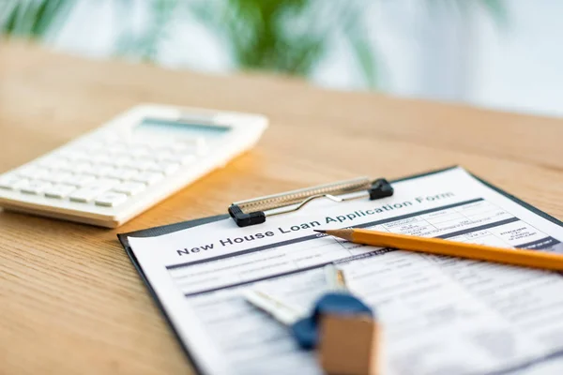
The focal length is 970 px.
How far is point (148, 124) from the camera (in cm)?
63.8
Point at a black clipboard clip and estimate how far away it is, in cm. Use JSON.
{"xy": [304, 198], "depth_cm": 53.3}
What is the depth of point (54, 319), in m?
0.44
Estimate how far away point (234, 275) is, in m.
0.46
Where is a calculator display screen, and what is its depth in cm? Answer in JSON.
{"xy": [180, 128], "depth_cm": 62.2}
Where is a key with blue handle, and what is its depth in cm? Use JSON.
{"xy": [320, 308], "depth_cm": 38.4}
